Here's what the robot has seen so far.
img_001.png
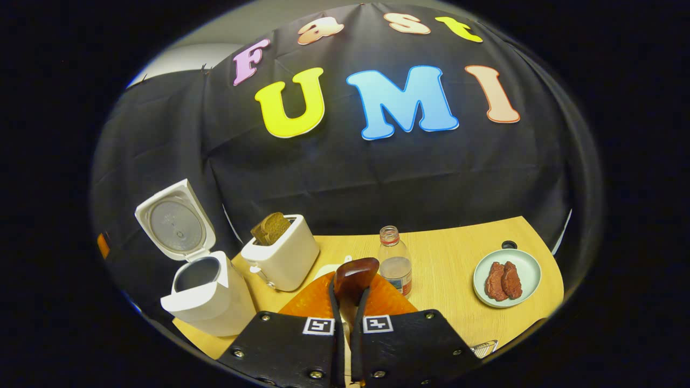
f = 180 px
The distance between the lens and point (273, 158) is 67.7 cm.
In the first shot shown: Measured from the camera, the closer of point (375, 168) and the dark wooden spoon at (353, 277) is the dark wooden spoon at (353, 277).
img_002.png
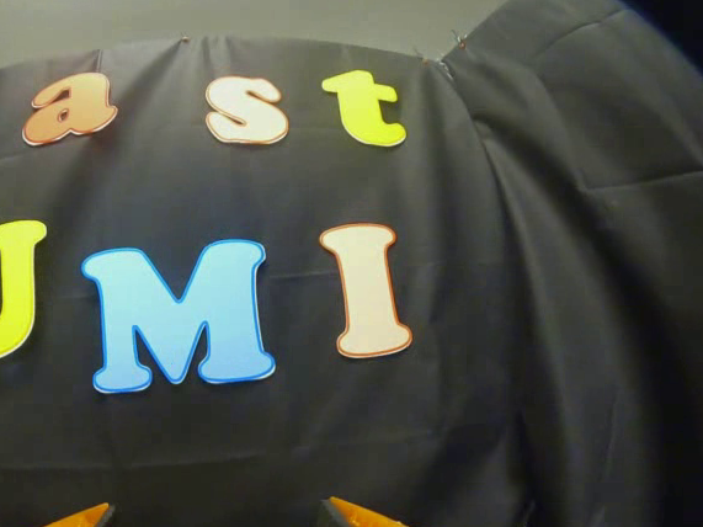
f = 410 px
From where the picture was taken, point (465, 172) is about 98.9 cm away.
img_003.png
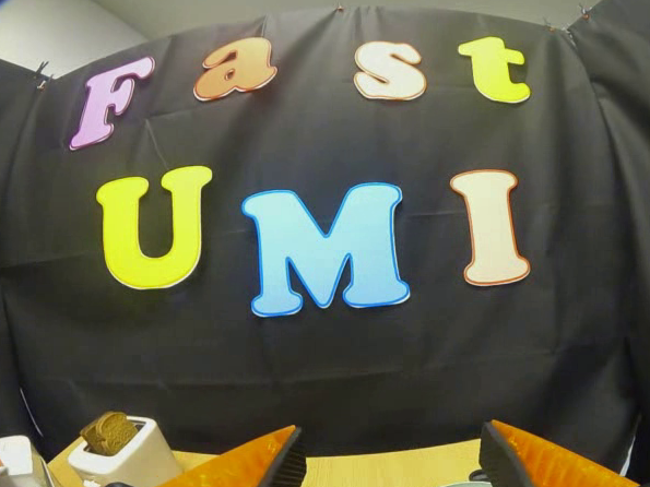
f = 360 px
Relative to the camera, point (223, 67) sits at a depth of 83.3 cm.
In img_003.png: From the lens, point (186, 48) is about 85.8 cm away.
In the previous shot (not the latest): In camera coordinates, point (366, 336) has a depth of 77.7 cm.
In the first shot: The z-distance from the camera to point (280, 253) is 36.7 cm.
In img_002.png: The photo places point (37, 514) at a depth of 43.2 cm.
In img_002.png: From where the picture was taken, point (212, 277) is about 70.6 cm away.
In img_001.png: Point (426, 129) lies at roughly 49.8 cm from the camera.
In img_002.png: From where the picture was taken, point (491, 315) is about 88.7 cm away.
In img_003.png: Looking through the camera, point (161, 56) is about 84.8 cm away.
